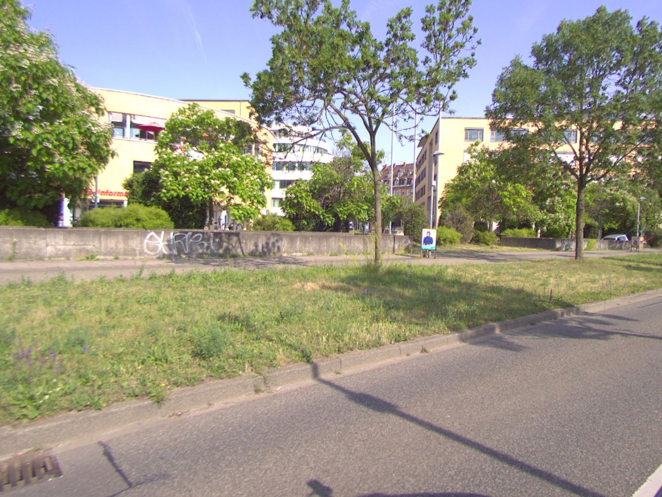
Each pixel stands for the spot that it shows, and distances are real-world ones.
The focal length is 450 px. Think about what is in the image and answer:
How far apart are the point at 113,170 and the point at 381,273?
38.5 m

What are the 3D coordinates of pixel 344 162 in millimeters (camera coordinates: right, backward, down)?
(757, -25781, -4807)

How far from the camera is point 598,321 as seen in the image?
802cm

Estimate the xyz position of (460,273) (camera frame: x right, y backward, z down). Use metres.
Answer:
(3.57, -12.25, 0.67)

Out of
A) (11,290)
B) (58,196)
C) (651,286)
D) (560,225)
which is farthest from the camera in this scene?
(560,225)

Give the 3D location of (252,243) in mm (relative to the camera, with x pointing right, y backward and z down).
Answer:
(-2884, -16569, -192)

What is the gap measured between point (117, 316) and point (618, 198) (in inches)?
2245

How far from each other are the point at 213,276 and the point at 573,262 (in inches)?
619

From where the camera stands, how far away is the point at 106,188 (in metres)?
42.0

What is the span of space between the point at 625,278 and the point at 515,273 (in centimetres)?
361

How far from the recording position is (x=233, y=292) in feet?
27.7

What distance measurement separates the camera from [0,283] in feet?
25.7

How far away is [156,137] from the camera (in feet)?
64.5

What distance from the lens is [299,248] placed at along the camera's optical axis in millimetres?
17918

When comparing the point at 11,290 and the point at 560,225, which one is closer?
the point at 11,290

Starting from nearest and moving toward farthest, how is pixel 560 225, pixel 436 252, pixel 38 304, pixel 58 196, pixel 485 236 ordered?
pixel 38 304 → pixel 58 196 → pixel 436 252 → pixel 485 236 → pixel 560 225

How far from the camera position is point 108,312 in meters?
6.65

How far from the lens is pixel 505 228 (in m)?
42.3

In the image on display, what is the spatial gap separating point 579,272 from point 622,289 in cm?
384

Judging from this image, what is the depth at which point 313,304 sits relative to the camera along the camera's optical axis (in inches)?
308

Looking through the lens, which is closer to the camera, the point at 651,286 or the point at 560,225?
the point at 651,286

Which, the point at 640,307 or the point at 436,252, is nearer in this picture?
the point at 640,307

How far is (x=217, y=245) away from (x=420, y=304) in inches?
374
